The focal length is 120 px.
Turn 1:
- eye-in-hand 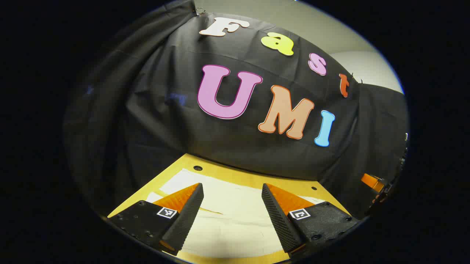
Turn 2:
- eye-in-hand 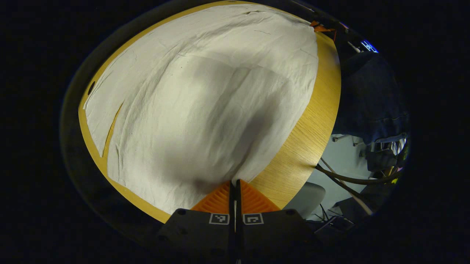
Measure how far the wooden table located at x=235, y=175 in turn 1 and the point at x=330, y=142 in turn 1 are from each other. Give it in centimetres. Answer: 65.0 centimeters.
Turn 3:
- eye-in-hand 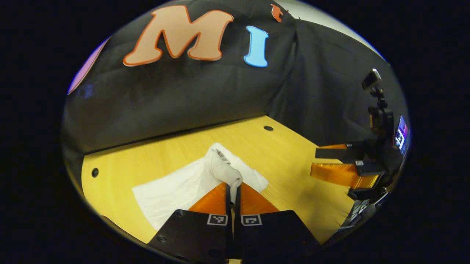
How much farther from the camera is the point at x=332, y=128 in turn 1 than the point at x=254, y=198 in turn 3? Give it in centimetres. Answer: 45.9 centimeters.
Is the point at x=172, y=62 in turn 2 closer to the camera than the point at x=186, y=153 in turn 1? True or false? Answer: True.
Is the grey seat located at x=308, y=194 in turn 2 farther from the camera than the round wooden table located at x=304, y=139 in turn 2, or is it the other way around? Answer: The grey seat.
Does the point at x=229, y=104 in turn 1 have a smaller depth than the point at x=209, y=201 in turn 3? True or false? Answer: False.
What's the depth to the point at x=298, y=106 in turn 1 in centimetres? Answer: 54.1 centimeters.
